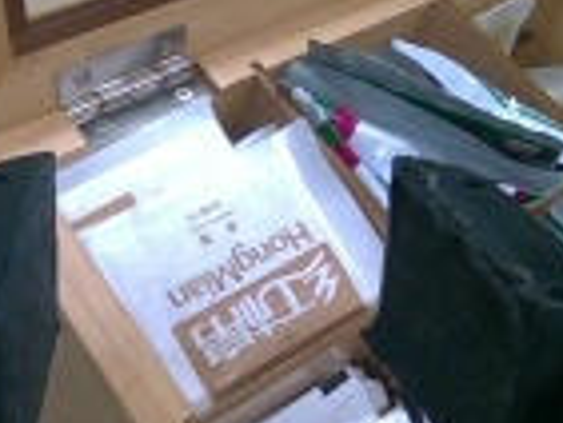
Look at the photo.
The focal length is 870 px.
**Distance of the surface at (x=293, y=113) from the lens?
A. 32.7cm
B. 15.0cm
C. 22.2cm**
C

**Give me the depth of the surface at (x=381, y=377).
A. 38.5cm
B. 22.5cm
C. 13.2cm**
B

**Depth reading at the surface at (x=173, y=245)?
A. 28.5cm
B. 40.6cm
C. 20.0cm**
C

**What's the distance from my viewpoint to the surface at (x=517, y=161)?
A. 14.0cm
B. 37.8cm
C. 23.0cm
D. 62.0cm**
C

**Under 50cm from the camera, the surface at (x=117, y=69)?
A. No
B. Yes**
B

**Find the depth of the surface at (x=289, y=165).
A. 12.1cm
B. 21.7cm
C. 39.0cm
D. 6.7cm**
B

